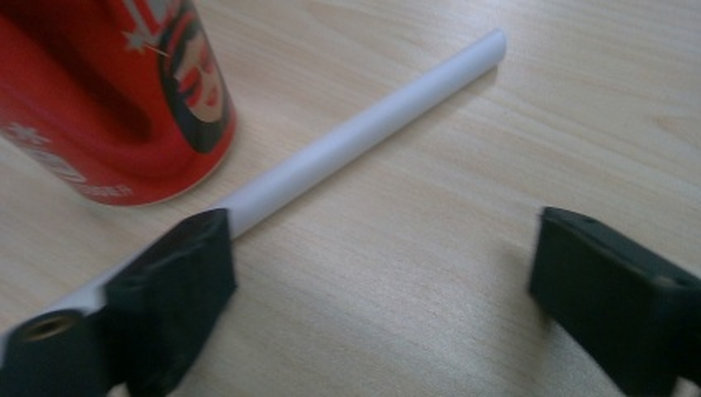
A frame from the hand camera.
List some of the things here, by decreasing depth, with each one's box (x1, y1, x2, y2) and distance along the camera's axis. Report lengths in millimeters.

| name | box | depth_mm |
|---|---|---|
| white plastic tube | [43, 30, 506, 313] | 107 |
| red can | [0, 0, 235, 205] | 80 |

